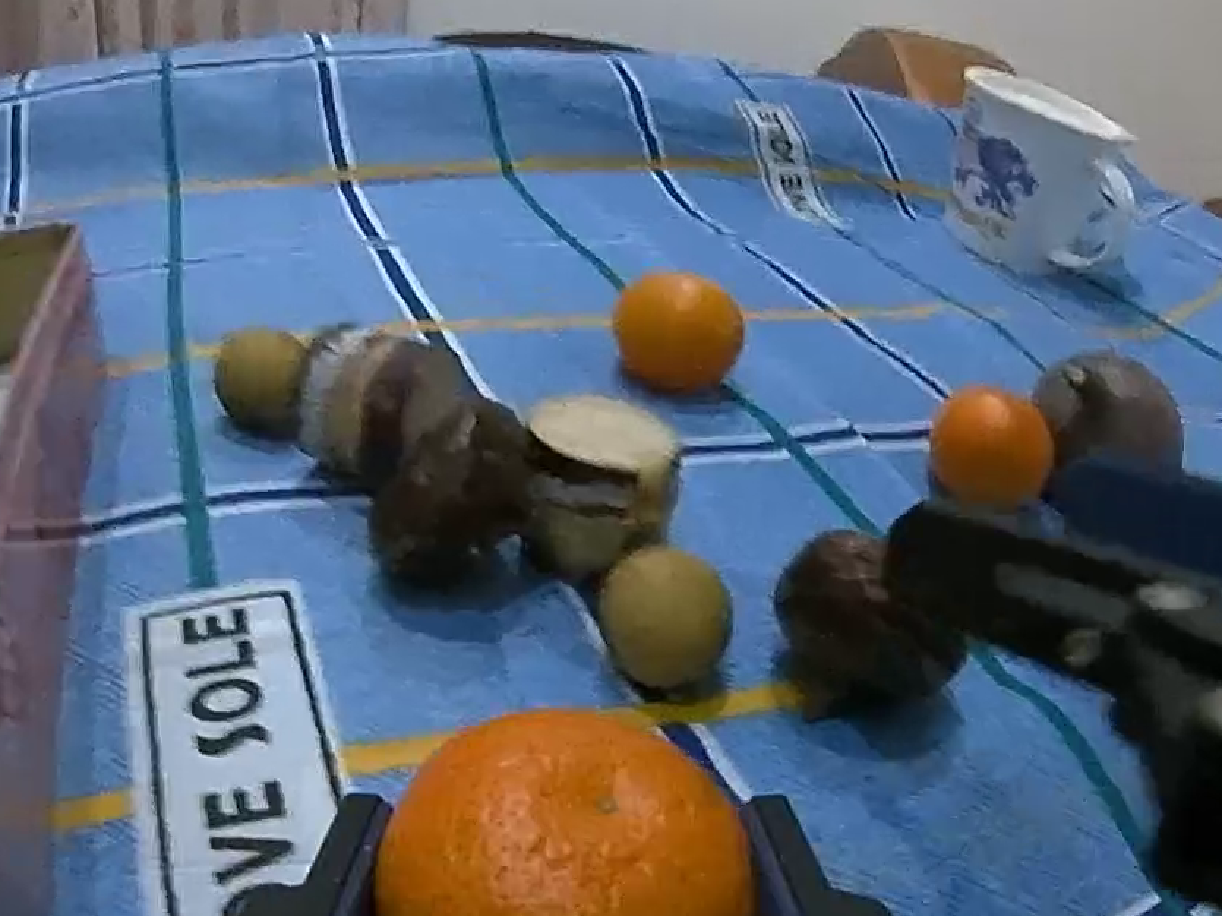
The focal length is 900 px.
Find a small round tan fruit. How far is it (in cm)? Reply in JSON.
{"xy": [666, 612], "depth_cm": 15.9}
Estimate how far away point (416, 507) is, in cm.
16.4
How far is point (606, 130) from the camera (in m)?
0.406
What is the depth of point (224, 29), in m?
1.488
